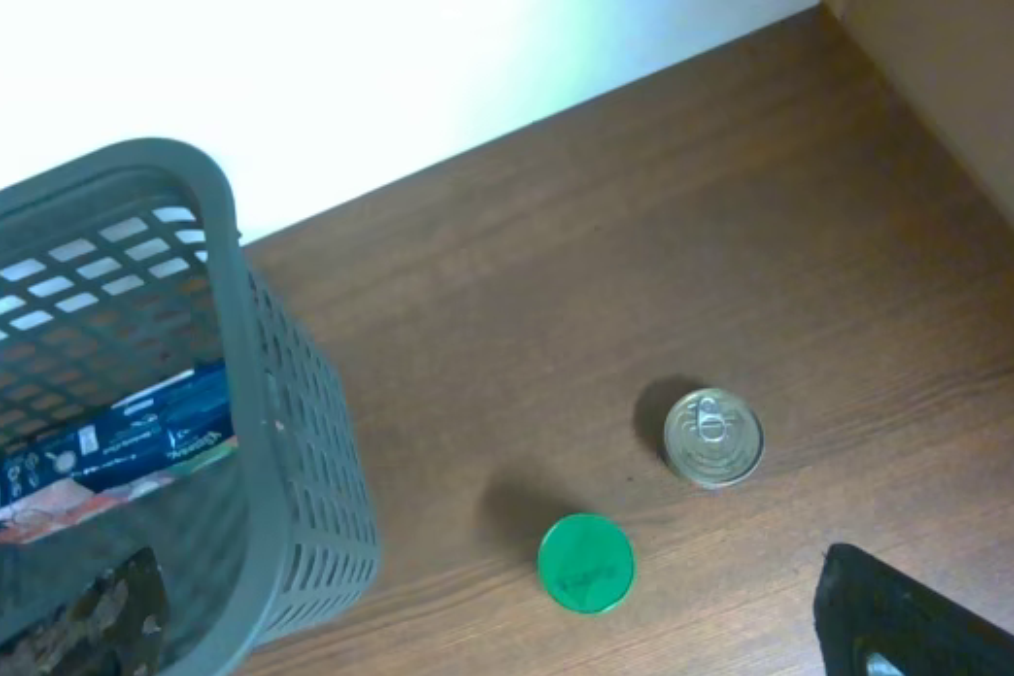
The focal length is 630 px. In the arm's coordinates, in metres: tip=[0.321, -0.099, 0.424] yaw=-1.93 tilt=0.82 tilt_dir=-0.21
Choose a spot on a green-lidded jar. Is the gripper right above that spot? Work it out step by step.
Green-lidded jar: pixel (585, 564)
Going straight down, the gripper lands at: (580, 597)
Error right in the picture ≈ 0.004 m
Error up in the picture ≈ 0.021 m
Picture right, in the arm's axes = (cos(yaw), sin(yaw)) = (cos(-1.93), sin(-1.93)) = (-0.352, -0.936)
Picture up, in the arm's axes = (-sin(yaw), cos(yaw)) = (0.936, -0.352)
Move = error right · picture right + error up · picture up = 0.004 · (-0.352, -0.936) + 0.021 · (0.936, -0.352) = (0.018, -0.011) m
Target = tip + move = (0.321, -0.099) + (0.018, -0.011) = (0.339, -0.110) m
Distance to move = √(0.018² + (-0.011)²) = 0.021 m
Lined up (within 0.02 m)? 0.021 ≥ 0.02, so no
